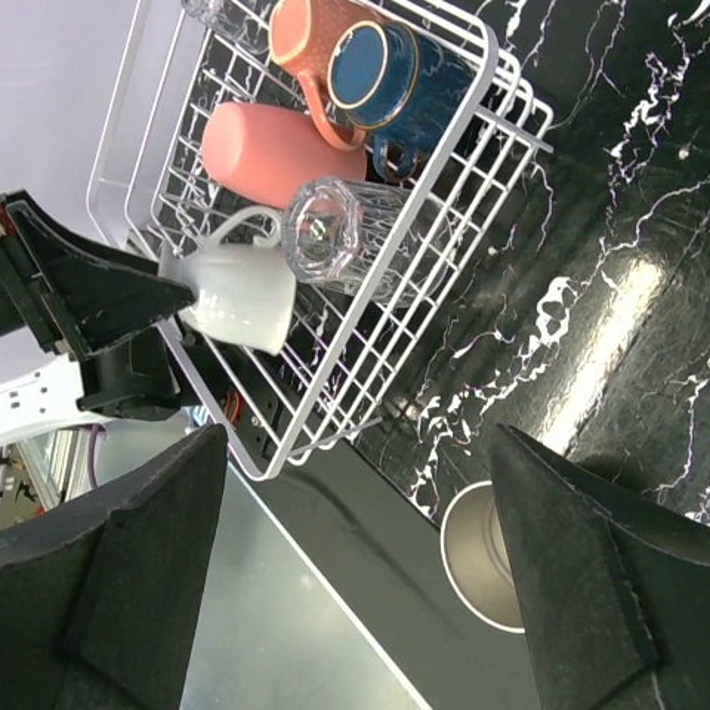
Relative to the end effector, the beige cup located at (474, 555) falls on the right.
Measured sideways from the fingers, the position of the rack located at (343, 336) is 0.9 centimeters left.
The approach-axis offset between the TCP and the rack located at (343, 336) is 14.6 centimeters.
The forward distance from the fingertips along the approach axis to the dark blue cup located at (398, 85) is 25.4 centimeters.
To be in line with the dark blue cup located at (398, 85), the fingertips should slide 2.3 centimeters right.
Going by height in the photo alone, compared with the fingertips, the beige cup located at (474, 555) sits lower.
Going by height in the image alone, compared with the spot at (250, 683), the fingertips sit higher.
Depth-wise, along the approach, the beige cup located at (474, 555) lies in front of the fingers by 4.9 centimeters.
